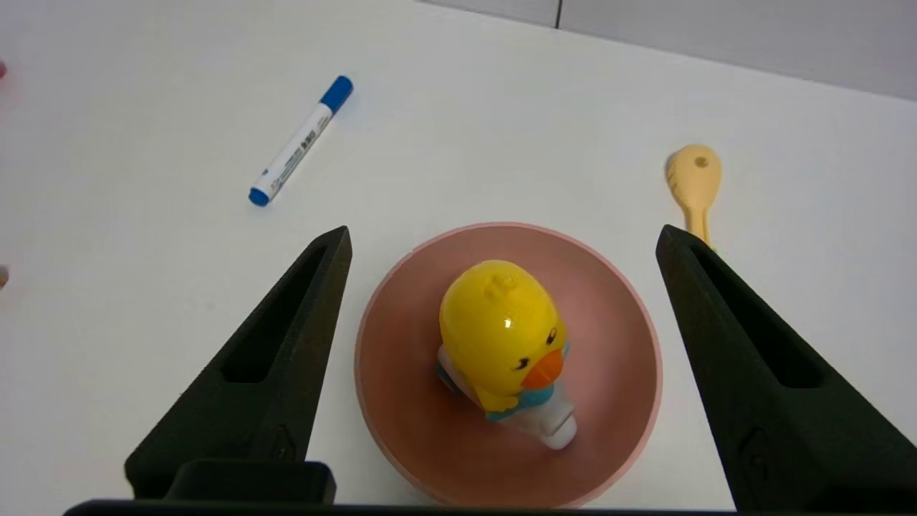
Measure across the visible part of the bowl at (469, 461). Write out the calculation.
Physical span ≈ 15.1 cm
Edge pixels: (354, 365), (660, 365)
Span in pixels = 660 - 354 = 306 px
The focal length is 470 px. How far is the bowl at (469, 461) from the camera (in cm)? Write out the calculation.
Depth = focal length * physical span / span in pixels = 470 * 15.1 / 306 = 23.2 cm
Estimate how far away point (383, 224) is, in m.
0.368
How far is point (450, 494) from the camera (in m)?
0.209
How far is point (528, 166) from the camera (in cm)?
39.7
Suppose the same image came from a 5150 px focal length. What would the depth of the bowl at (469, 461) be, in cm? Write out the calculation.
Depth = focal length * physical span / span in pixels = 5150 * 15.1 / 306 = 254.1 cm
